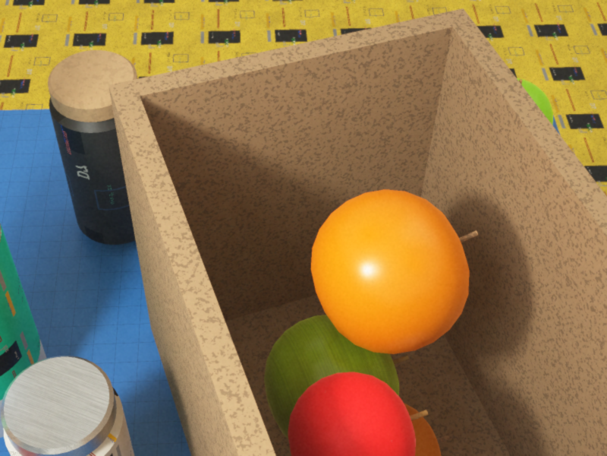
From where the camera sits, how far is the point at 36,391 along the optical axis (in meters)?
0.47

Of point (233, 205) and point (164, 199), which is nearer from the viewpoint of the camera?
point (164, 199)

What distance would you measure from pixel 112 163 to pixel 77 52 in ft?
5.29

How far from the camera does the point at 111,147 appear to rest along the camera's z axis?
605mm

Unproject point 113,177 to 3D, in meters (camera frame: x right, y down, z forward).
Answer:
(-0.127, -0.034, 0.626)

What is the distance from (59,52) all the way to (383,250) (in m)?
1.86

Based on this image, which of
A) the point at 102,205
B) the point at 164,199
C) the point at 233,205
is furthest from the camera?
the point at 102,205

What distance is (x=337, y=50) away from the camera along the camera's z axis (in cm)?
49.4

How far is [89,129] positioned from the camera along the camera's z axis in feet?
1.94

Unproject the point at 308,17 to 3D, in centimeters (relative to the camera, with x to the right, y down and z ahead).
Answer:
(1.2, -50.4, 224.1)

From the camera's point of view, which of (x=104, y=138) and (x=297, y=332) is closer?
(x=297, y=332)

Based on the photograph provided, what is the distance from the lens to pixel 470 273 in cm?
57.1

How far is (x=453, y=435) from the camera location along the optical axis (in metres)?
0.59

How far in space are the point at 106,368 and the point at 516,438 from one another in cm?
26.7

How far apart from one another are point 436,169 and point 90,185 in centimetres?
23.2

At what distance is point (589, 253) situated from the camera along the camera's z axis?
0.43 metres

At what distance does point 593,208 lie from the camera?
427mm

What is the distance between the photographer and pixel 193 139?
50.3cm

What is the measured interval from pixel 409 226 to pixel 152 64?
1.77 m

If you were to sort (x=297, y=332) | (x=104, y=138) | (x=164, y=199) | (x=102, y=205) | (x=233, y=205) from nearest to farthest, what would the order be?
(x=164, y=199)
(x=297, y=332)
(x=233, y=205)
(x=104, y=138)
(x=102, y=205)

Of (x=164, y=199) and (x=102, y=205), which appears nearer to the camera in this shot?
(x=164, y=199)

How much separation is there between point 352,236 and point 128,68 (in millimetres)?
242

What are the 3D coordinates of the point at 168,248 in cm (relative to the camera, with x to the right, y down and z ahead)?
(-5.9, 0.9, 40.6)
